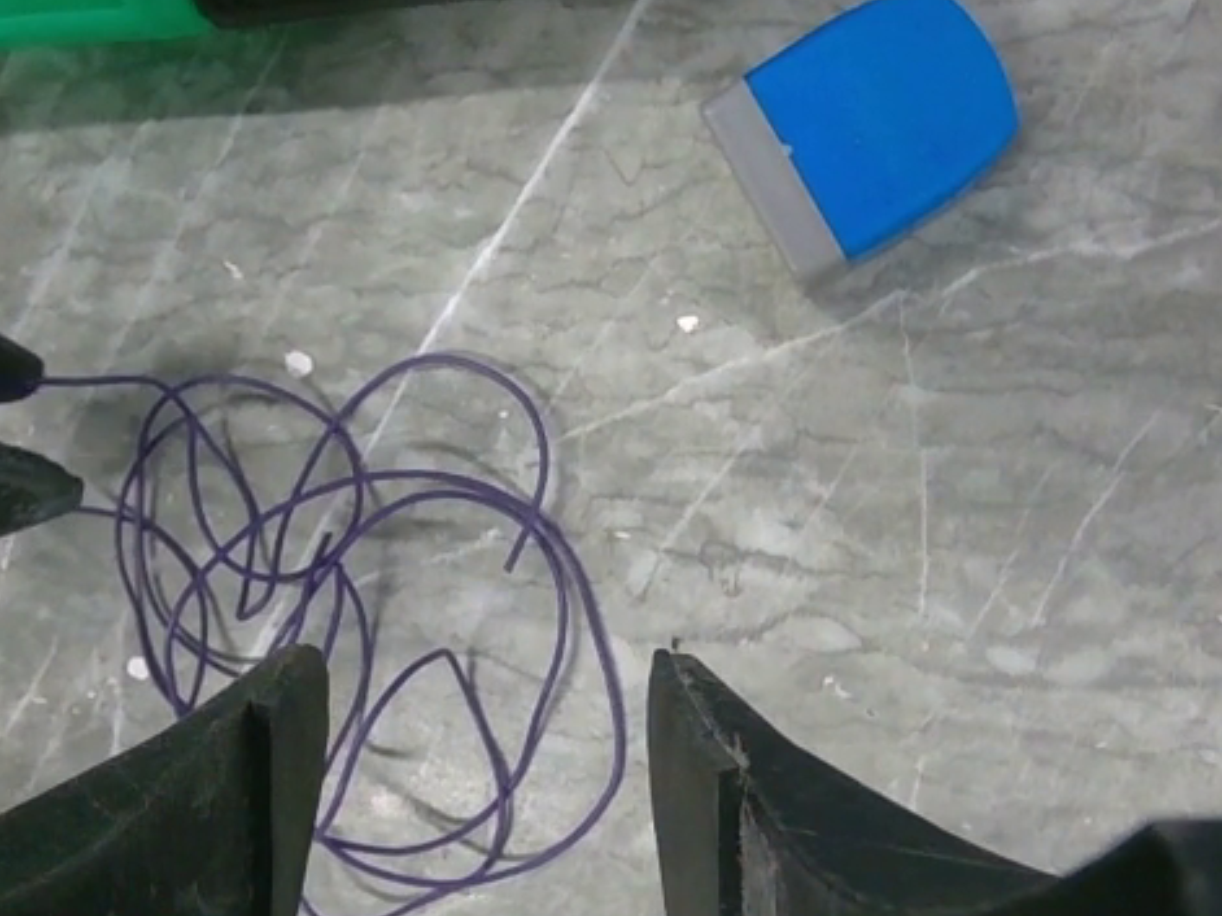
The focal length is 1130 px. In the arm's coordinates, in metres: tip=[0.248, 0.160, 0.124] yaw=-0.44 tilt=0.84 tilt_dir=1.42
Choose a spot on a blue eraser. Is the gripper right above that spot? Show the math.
Blue eraser: pixel (862, 125)
Spot straight below the gripper: (660, 579)
Gap right in the picture ≈ 0.044 m
Gap up in the picture ≈ 0.092 m
Picture right, in the arm's axes = (cos(yaw), sin(yaw)) = (cos(-0.44), sin(-0.44)) = (0.905, -0.426)
Picture up, in the arm's axes = (-sin(yaw), cos(yaw)) = (0.426, 0.905)
Move = gap right × picture right + gap up × picture up = 0.044 × (0.905, -0.426) + 0.092 × (0.426, 0.905) = (0.079, 0.065) m
Goal = tip + move = (0.248, 0.160) + (0.079, 0.065) = (0.327, 0.225) m
Distance to move = √(0.079² + 0.065²) = 0.102 m
Lined up (within 0.02 m)? 0.102 ≥ 0.02, so no
